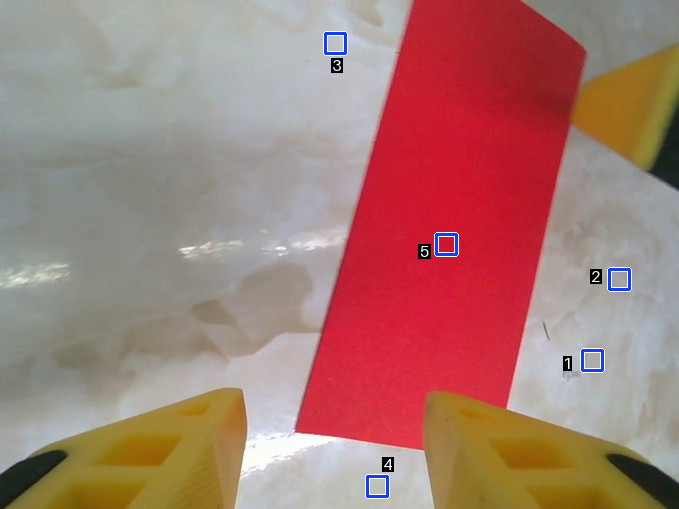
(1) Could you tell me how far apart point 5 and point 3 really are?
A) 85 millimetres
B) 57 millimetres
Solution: A
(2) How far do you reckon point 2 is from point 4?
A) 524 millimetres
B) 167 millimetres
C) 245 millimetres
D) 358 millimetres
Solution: B
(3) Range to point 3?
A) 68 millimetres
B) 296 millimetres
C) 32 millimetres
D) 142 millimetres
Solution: D
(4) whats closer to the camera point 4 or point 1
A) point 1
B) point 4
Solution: B
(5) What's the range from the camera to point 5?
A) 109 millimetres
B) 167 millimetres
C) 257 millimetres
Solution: B
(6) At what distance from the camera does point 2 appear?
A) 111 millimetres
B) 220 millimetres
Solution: B
